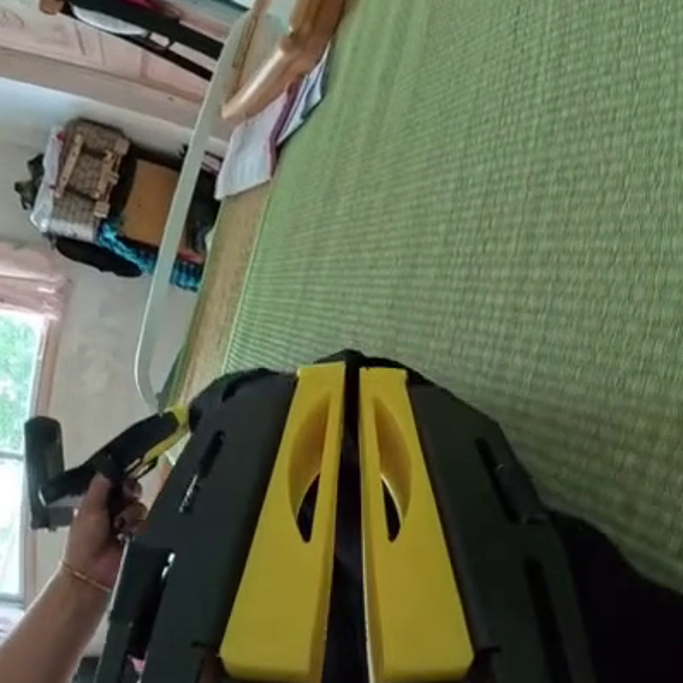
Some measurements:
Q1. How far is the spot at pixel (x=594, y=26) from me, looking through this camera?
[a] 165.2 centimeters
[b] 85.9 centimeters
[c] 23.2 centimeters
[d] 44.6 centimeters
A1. [c]

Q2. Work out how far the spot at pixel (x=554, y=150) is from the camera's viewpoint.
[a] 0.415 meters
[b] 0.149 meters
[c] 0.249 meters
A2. [c]

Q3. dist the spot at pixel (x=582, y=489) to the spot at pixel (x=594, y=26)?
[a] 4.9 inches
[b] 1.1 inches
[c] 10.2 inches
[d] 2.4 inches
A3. [c]

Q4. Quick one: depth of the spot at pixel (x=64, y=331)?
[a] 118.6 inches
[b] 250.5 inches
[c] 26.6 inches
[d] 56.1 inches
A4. [a]

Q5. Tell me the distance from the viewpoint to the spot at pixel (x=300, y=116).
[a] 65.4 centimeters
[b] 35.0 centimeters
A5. [a]

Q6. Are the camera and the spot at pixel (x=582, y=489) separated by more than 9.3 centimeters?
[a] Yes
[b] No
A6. [a]

